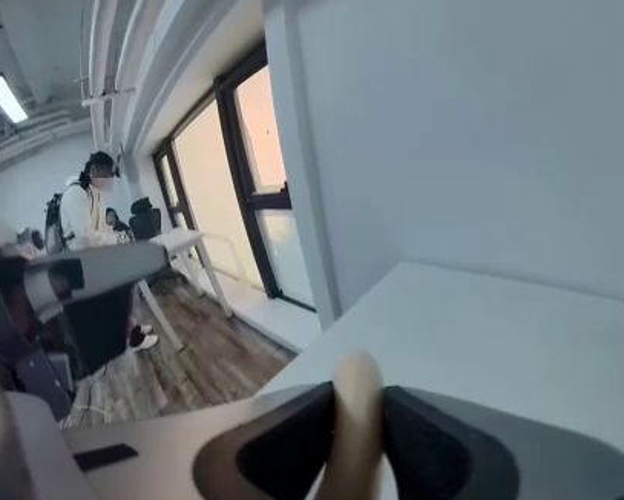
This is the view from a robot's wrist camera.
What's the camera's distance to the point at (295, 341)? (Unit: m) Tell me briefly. Maybe 1.47 metres.
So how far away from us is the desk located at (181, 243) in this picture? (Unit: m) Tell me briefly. Maybe 1.65 metres.
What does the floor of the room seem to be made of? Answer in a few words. Wood or wood-look planks
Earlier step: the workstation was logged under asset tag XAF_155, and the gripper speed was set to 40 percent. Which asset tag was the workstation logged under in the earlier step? The workstation was logged under asset tag XAF_155.
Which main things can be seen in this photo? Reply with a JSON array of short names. ["person", "backpack", "desk", "office chair", "window", "wall", "floor", "ceiling light", "pipes", "gripper"]
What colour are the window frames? The window frames are dark, close to black.
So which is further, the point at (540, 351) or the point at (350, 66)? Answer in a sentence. The point at (350, 66) lies farther out.
